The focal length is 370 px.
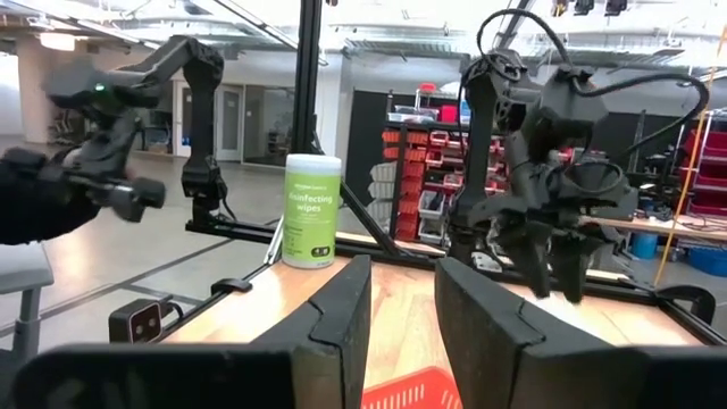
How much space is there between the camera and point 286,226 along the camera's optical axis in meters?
0.706

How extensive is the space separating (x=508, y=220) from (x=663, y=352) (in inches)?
14.68

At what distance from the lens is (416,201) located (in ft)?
9.108

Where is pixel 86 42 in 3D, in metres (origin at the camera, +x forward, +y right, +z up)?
(5.177, -3.947, 2.320)

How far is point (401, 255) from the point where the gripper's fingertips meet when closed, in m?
0.682

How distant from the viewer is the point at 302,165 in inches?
26.21

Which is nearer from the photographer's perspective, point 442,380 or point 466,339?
point 466,339

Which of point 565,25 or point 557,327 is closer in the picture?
point 557,327

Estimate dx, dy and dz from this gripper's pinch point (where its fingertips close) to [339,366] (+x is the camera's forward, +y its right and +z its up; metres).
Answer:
(-0.052, -0.015, -0.006)

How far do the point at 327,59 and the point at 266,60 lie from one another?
90.6 cm

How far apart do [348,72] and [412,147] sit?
2979 millimetres

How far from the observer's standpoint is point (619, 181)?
35.3 centimetres

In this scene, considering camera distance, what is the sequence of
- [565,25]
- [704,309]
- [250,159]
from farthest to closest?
[250,159]
[565,25]
[704,309]

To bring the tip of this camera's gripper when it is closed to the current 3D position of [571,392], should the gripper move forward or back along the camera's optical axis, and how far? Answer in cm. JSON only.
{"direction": "back", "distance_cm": 6.3}

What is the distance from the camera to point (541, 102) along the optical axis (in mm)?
373

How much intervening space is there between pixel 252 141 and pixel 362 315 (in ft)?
18.662

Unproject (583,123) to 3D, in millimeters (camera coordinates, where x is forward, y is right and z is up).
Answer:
(361, 216, 82)

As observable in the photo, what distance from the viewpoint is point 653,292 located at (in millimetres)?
724

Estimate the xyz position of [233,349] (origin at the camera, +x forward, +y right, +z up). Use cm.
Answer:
(3.5, -1.3, -1.4)

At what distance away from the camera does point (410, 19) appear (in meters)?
4.802

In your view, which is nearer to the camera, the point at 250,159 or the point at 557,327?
the point at 557,327

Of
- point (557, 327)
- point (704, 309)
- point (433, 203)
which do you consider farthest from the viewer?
point (433, 203)

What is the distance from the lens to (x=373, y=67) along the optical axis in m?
5.273

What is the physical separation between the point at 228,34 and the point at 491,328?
19.737ft

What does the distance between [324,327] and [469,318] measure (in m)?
0.032

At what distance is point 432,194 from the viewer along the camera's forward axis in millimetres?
2785

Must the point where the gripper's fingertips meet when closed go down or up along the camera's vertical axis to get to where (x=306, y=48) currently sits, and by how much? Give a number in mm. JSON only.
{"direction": "up", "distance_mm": 332}
